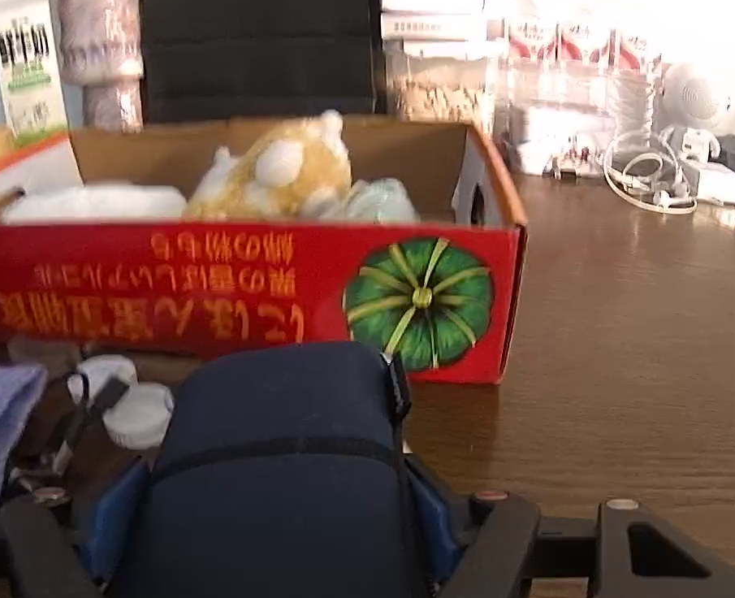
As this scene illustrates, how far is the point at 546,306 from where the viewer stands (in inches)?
12.64

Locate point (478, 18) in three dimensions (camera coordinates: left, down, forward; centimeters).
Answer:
(-11.1, -26.0, 51.7)

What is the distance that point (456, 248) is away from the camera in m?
0.222

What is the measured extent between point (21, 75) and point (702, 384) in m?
0.688

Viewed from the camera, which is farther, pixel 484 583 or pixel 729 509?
pixel 729 509

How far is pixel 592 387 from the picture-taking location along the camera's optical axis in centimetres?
25.3

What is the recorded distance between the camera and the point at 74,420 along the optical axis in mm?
199

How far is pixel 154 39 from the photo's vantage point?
592 mm

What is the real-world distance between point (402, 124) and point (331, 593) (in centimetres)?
37.2

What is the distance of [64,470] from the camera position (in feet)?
0.619

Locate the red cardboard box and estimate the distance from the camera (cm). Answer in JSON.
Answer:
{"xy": [187, 280], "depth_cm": 23.8}

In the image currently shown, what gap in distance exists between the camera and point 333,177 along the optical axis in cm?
28.5

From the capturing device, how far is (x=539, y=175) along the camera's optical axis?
563mm

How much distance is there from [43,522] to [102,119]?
0.672 meters

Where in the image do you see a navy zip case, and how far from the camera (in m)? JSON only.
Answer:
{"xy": [278, 468], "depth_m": 0.115}

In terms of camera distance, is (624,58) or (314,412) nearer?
(314,412)

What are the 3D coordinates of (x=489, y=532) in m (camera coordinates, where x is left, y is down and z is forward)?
(-0.019, 0.034, 0.084)

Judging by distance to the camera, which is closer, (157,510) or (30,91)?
(157,510)

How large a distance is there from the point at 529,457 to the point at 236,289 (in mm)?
131
